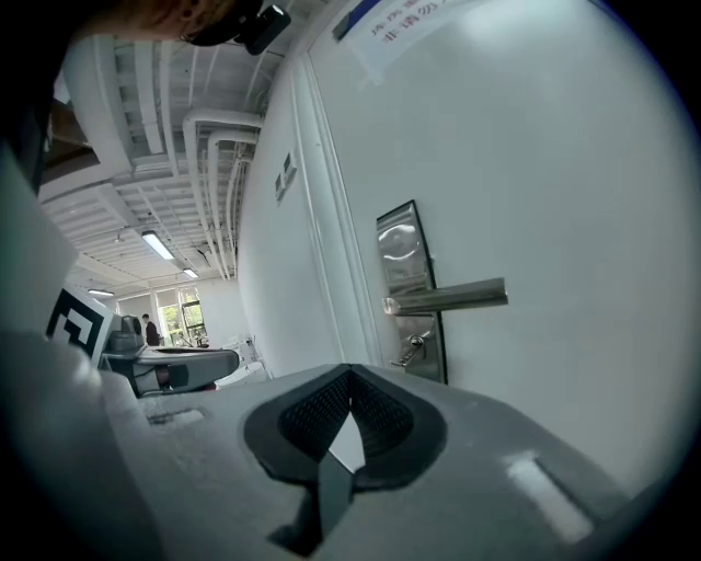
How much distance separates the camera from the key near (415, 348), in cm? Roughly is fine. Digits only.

22

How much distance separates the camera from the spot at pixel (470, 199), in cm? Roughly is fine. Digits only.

15

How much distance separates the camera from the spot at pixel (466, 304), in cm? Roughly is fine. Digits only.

12

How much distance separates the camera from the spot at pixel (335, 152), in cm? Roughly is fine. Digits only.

30

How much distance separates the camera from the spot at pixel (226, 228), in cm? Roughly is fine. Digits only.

204

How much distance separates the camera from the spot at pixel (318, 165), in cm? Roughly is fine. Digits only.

33

